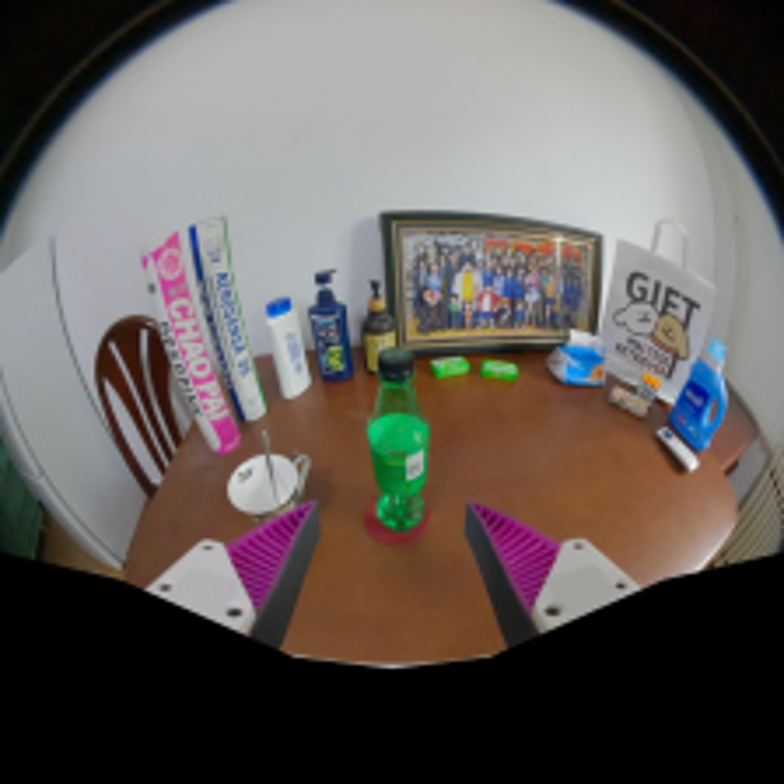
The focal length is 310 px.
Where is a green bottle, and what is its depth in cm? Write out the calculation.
Position in the image: (397, 435)
Endpoints: (369, 441), (428, 441)
Span in the image = 428 - 369 = 59 px
True span ~ 5.5 cm
Depth = focal length * true span / span in the image = 310 * 5.5 / 59 = 28.9 cm
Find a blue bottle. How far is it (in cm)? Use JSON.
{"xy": [327, 316], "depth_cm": 58.7}
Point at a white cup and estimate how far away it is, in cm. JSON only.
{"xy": [250, 488], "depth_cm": 36.2}
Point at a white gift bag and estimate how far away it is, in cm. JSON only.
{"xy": [645, 323], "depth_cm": 53.6}
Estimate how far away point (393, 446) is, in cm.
27.4
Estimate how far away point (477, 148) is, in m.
0.542
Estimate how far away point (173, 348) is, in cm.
36.9
